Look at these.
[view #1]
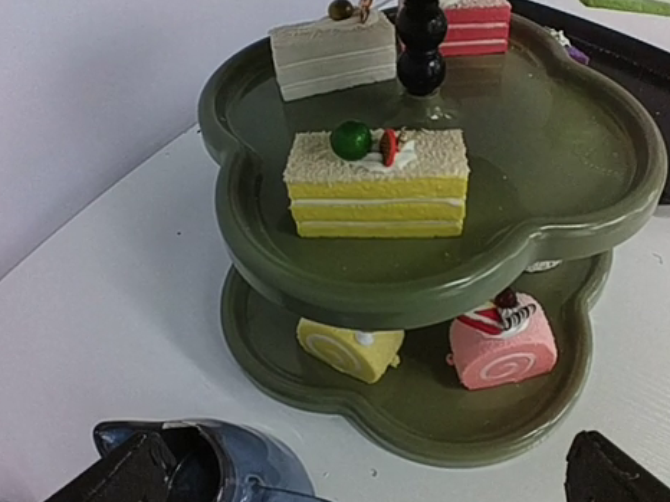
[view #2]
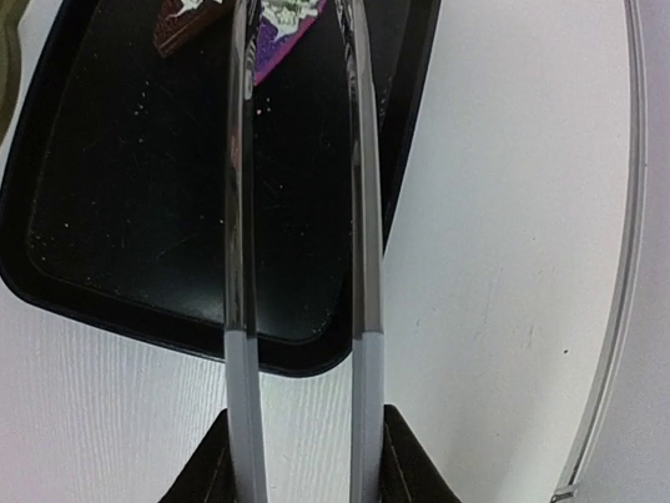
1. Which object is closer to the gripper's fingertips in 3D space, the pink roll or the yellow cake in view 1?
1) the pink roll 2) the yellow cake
2
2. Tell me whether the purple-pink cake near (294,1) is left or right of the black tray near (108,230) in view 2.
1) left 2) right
2
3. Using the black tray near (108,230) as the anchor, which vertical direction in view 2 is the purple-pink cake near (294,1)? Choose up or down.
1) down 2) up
2
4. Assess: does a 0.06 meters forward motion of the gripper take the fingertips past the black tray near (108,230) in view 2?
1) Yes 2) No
2
